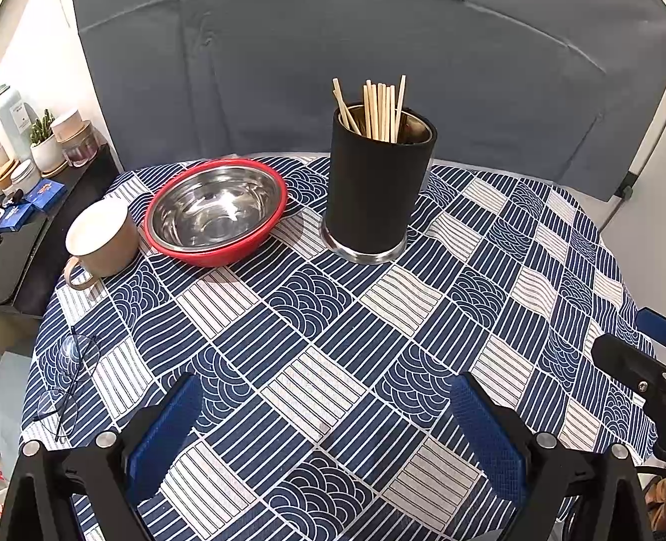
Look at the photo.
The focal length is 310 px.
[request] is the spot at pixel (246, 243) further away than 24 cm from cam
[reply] yes
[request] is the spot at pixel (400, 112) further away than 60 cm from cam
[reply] no
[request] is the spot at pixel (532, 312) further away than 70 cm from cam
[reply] no
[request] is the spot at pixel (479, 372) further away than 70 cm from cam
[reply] no
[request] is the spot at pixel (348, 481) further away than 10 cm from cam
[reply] yes
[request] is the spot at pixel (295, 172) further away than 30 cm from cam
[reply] yes
